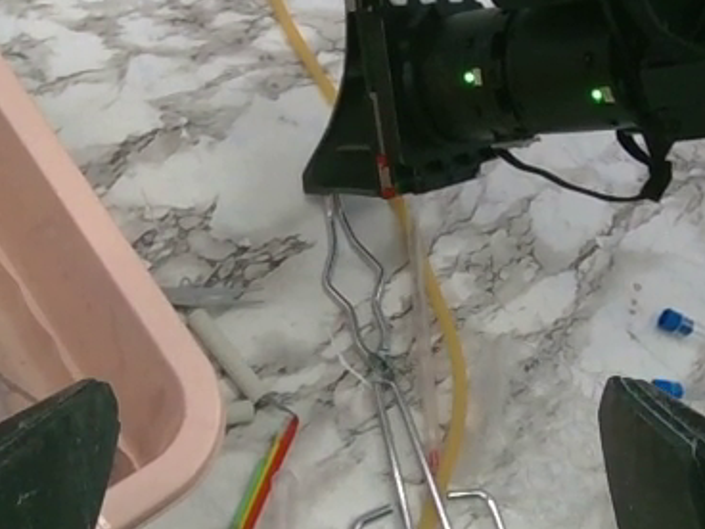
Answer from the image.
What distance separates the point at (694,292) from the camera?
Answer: 0.522 m.
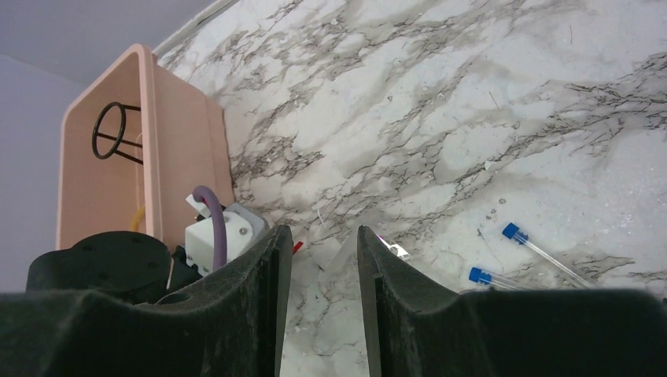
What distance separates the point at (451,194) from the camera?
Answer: 0.336 m.
